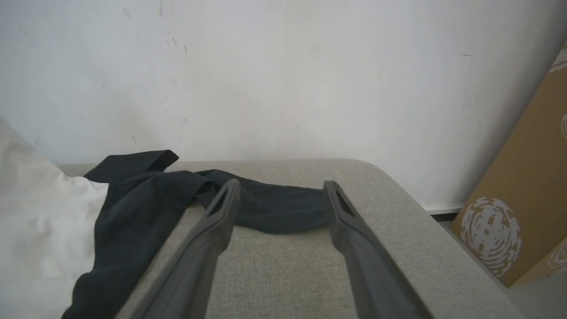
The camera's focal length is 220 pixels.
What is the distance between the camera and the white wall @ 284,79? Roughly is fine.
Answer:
I'd say 47 cm.
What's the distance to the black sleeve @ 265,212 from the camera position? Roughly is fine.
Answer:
Depth: 29 cm.
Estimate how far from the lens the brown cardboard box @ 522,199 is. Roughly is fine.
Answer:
I'd say 56 cm.
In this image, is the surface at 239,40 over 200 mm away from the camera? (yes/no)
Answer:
yes
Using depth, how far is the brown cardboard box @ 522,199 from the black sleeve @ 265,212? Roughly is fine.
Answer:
Just about 73 cm.
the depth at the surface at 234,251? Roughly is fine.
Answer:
Approximately 25 cm.
